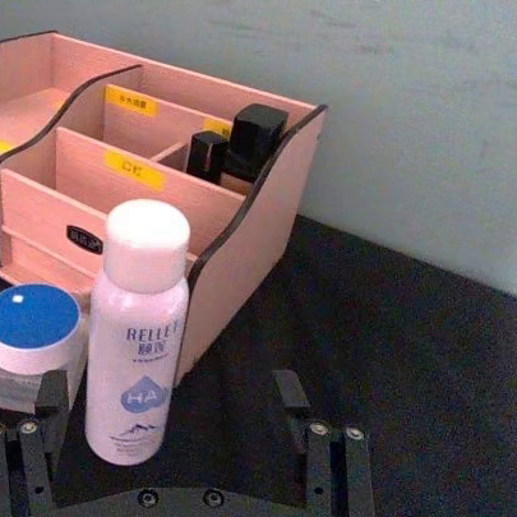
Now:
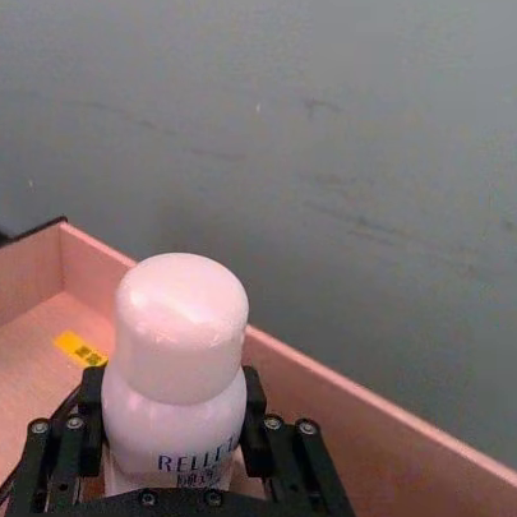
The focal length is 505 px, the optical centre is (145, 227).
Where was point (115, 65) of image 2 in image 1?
out of view
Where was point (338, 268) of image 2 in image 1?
[228, 62]
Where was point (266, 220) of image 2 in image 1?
[184, 37]
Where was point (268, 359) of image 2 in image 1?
[189, 82]
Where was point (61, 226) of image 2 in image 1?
[54, 35]
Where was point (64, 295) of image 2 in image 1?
[52, 89]
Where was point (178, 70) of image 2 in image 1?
out of view
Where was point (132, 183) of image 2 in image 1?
[93, 28]
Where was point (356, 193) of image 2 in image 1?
[236, 7]
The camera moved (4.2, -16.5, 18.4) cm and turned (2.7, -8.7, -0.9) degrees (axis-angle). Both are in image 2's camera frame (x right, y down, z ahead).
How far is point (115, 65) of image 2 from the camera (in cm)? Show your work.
Same point in image 1: out of view, so can't triangulate
Depth ≈ 36.3 cm
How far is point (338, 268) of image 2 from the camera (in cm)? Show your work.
Same point in image 1: (228, 62)
Lens distortion: small
Corrected for the turn = (228, 62) rotated by (-2.7, 8.7, 0.9) degrees = (310, 84)
Disparity in y = 84 - 268 = -184 px
Pixels from centre = 84 - 227 = -143 px
Depth = (focal length × move down - pixels from centre × move ahead) / disparity = (505 × (-16.5) - (-143) × 18.4) / (-184) = (-8332.5 - (-2631.2)) / (-184) = -5701.3 / (-184) = 31.0 cm
